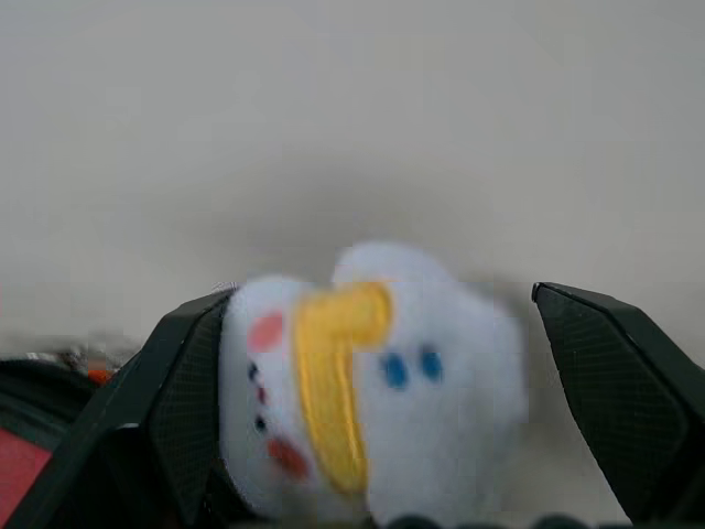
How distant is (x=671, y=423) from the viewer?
0.061 metres

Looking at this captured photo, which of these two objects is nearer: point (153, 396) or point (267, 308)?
point (153, 396)

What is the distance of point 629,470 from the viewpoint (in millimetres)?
69

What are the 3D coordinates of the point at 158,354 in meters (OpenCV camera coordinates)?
(-0.030, 0.014, 0.069)

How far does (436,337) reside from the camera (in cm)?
8.1

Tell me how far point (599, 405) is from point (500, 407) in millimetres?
18

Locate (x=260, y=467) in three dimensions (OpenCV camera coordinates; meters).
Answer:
(-0.016, 0.038, 0.081)

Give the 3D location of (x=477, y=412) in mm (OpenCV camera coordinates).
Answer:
(25, 28, 83)

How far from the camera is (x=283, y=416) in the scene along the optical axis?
7.7cm

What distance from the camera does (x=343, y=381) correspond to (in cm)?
7.5

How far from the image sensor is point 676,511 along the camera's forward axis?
0.203 ft

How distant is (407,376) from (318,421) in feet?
0.056

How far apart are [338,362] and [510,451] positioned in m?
0.055

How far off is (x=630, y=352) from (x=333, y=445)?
0.051m

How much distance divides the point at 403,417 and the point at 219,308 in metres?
0.042

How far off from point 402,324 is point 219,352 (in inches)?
1.44

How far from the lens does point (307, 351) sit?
0.077m

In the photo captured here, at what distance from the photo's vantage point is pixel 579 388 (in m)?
0.083

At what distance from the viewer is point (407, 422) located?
0.240 ft

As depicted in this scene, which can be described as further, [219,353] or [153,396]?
[219,353]
